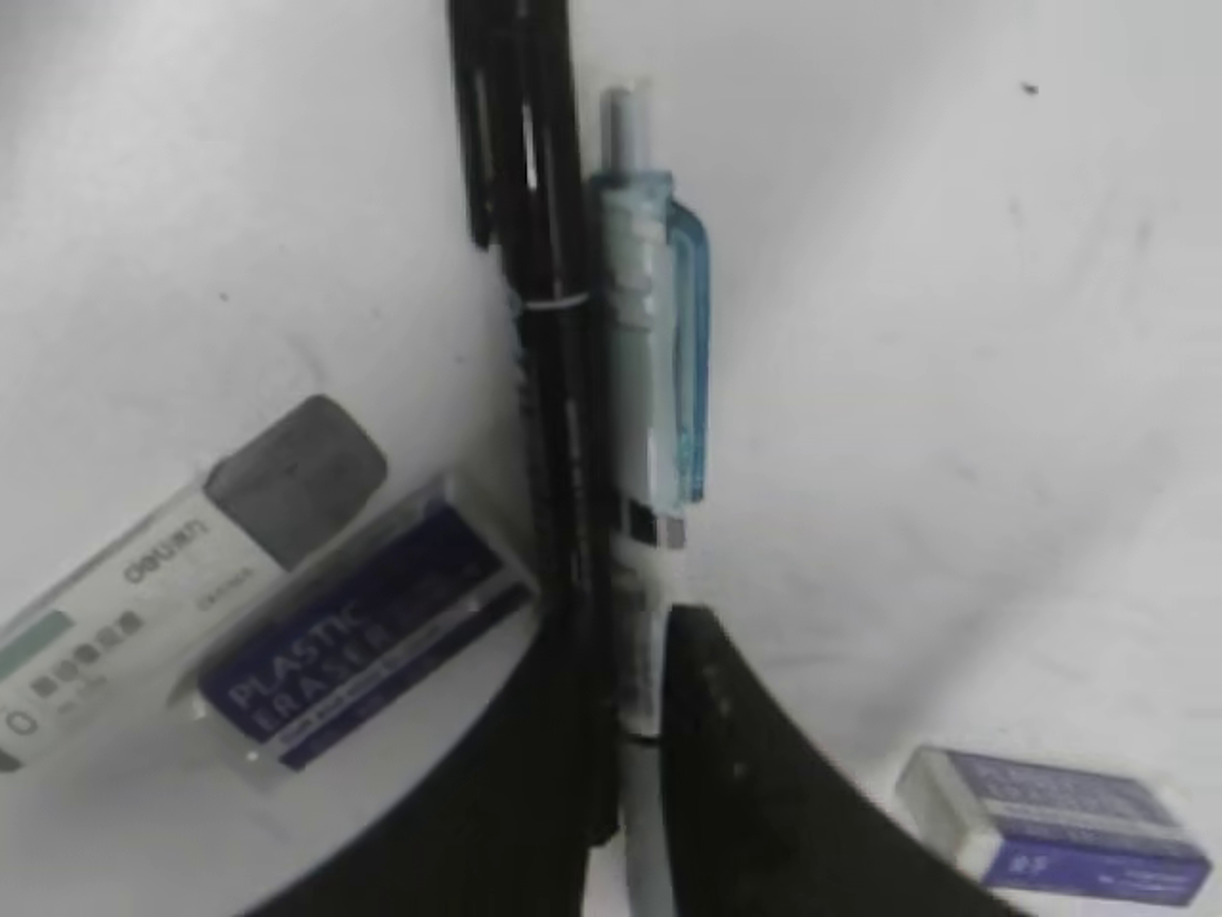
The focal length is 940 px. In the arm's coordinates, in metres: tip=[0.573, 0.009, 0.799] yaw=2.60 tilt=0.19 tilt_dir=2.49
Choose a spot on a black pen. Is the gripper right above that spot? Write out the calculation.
Black pen: pixel (543, 346)
Going straight down, the gripper lands at: (599, 594)
Gap right in the picture: about -0.008 m
Gap up in the picture: about 0.043 m
Picture right, in the arm's axes = (cos(yaw), sin(yaw)) = (cos(2.60), sin(2.60)) = (-0.857, 0.516)
Picture up, in the arm's axes = (-sin(yaw), cos(yaw)) = (-0.516, -0.857)
Move = gap right * picture right + gap up * picture up = -0.008 * (-0.857, 0.516) + 0.043 * (-0.516, -0.857) = (-0.015, -0.041) m
Goal = tip + move = (0.573, 0.009) + (-0.015, -0.041) = (0.558, -0.032) m
Length of the move = sqrt((-0.015)^2 + (-0.041)^2) = 0.044 m
Lined up (within 0.02 m)? 0.044 >= 0.02, so no
